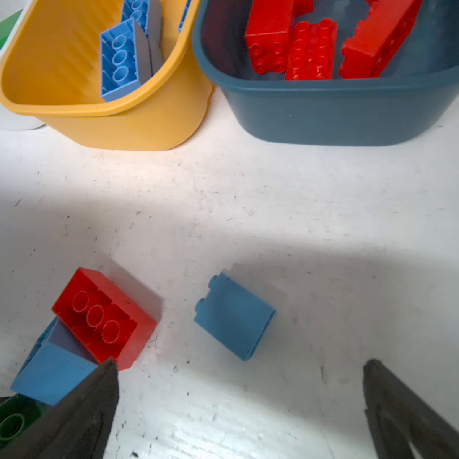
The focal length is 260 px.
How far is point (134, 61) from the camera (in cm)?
19.6
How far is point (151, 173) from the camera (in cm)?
21.6
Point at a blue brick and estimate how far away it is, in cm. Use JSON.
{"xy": [233, 314], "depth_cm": 15.0}
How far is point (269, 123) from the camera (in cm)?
16.0
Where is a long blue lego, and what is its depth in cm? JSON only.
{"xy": [124, 40], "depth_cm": 20.3}
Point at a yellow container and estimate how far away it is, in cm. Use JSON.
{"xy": [49, 65], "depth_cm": 22.9}
